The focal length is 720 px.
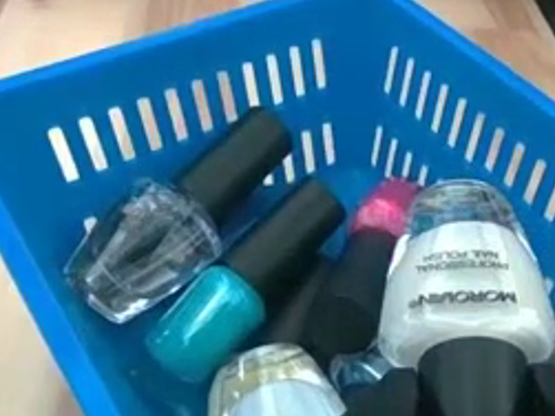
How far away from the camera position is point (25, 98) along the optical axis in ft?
0.559

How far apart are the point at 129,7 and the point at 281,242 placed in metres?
0.172

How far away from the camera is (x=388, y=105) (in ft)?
0.698

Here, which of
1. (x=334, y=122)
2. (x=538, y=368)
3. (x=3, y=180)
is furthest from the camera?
(x=334, y=122)

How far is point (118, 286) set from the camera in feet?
0.575

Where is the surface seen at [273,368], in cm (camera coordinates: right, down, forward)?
(-0.1, 3.4, 15.3)

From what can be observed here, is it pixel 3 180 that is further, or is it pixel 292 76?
pixel 292 76

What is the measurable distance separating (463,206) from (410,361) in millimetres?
33

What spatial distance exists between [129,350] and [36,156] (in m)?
0.050

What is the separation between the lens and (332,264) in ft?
0.621

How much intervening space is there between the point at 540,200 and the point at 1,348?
0.454 ft

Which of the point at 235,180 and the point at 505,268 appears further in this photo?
the point at 235,180

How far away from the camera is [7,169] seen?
0.170m

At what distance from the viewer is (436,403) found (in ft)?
0.304

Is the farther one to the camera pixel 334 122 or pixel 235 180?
pixel 334 122

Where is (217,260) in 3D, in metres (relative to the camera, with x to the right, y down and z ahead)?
(-0.014, 0.013, 0.184)

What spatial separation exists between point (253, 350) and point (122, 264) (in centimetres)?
3.7

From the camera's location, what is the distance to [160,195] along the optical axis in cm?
18.4

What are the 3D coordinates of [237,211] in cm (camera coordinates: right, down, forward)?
(-1.1, 0.1, 21.4)

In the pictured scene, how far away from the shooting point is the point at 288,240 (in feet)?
0.613

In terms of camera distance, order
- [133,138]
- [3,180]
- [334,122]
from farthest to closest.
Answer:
[334,122]
[133,138]
[3,180]

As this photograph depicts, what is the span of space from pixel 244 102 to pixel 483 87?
64 mm

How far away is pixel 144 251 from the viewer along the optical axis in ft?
0.582
